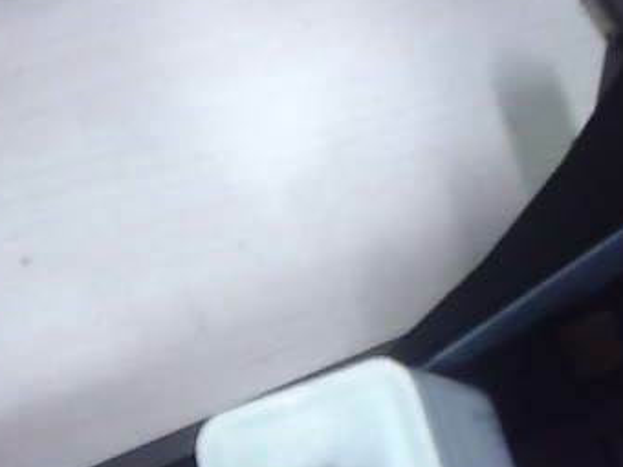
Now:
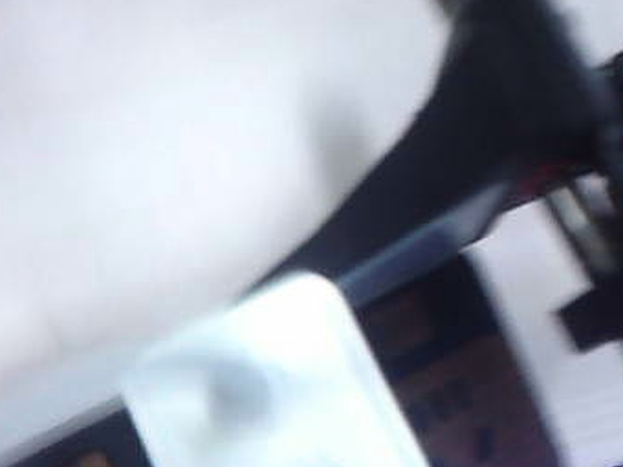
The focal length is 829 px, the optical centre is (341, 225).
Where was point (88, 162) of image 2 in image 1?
[240, 137]
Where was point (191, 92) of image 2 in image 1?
[353, 64]
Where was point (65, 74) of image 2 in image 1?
[219, 40]
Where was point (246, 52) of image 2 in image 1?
[416, 20]
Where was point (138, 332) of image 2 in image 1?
[284, 327]
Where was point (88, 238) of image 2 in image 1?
[236, 222]
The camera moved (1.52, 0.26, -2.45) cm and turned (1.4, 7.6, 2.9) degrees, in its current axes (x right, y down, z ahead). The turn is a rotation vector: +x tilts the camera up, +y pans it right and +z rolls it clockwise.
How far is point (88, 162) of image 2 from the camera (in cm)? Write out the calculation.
In image 1: (240, 137)
Lens distortion: small
With the camera's turn undone = (240, 137) rotated by (-1.4, -7.6, -2.9) degrees = (122, 164)
Disparity in x = 122 - 88 = 34 px
Pixels from centre = 122 - 341 = -219 px
Depth = (focal length * move right - pixels from centre * move ahead) / disparity = (829 * 1.52 - (-219) * (-2.45)) / 34 = (1260.08 - 536.55) / 34 = 723.53 / 34 = 21.3 cm
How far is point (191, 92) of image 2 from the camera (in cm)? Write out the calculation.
In image 1: (353, 64)
Lens distortion: small
With the camera's turn undone = (353, 64) rotated by (-1.4, -7.6, -2.9) degrees = (235, 86)
Disparity in x = 235 - 191 = 44 px
Pixels from centre = 235 - 341 = -106 px
Depth = (focal length * move right - pixels from centre * move ahead) / disparity = (829 * 1.52 - (-106) * (-2.45)) / 44 = (1260.08 - 259.7) / 44 = 1000.38 / 44 = 22.7 cm
